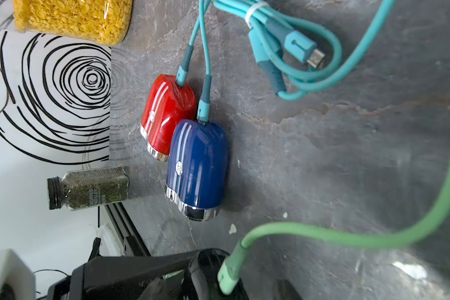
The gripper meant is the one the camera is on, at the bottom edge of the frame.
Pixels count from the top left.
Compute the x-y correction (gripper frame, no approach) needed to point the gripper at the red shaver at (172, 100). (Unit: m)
left: 0.040 m, up: 0.024 m
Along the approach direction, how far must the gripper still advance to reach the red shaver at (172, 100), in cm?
14.3 cm
